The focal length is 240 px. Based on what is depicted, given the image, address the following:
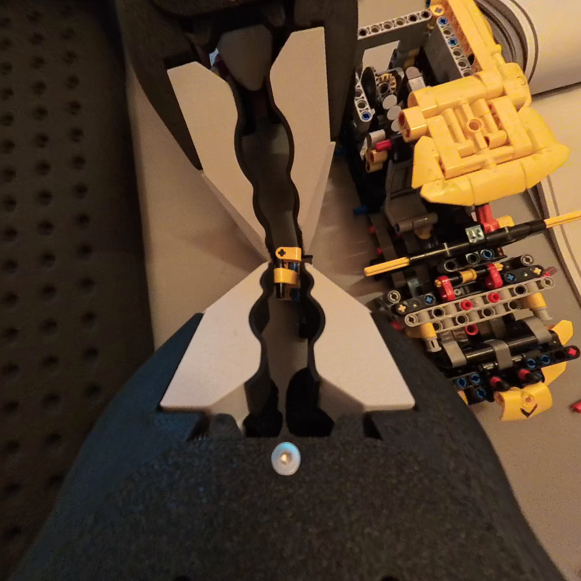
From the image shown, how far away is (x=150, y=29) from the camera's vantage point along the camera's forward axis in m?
0.096

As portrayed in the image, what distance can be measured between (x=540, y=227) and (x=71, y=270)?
0.271 metres

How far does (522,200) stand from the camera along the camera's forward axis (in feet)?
0.578

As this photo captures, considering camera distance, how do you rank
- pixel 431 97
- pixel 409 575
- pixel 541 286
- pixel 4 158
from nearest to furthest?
1. pixel 409 575
2. pixel 431 97
3. pixel 541 286
4. pixel 4 158

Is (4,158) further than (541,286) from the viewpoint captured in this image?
Yes

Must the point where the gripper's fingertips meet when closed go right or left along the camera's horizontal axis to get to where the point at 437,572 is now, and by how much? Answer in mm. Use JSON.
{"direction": "right", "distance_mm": 23}

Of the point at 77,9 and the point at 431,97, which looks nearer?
the point at 431,97

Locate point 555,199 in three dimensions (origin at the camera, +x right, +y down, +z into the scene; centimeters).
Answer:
(18.4, -6.3, 16.9)

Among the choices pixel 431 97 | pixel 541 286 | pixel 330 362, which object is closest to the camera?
pixel 330 362

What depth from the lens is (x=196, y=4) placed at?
0.091 m

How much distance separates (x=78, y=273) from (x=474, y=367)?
0.803 feet

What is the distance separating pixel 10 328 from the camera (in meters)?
0.147

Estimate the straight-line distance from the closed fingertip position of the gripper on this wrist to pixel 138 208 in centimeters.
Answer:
12.3

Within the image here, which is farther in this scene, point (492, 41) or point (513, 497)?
point (492, 41)

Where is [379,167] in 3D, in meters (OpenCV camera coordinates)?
(0.054, -0.075, 0.148)

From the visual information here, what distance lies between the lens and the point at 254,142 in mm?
188

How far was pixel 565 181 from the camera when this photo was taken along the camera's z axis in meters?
0.170

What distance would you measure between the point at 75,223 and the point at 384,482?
20.8cm

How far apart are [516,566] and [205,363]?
7.4 cm

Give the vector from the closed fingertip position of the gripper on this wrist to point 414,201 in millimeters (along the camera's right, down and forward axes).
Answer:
(81, -43, 6)

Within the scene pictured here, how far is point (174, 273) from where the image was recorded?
173 mm

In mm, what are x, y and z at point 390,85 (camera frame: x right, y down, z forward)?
(70, -143, 170)

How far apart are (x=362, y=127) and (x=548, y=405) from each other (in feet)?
0.600

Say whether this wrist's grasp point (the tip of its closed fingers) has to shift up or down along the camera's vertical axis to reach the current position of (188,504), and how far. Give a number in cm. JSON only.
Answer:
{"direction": "down", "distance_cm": 5.3}

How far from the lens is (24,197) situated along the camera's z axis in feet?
0.527

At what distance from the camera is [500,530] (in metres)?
0.043

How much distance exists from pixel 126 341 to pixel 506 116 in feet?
0.766
